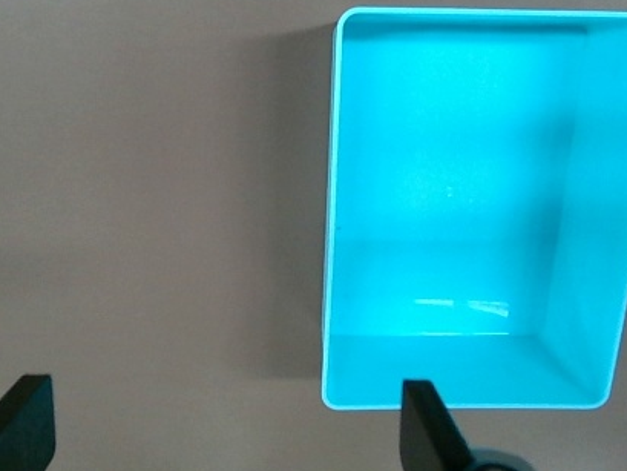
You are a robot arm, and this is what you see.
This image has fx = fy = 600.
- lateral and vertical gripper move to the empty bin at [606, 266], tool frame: right 28.9 cm, then down 5.2 cm
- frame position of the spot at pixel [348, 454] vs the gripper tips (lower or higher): lower
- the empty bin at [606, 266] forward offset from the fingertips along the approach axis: 31.4 cm
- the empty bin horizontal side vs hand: right
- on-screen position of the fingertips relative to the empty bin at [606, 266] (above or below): below
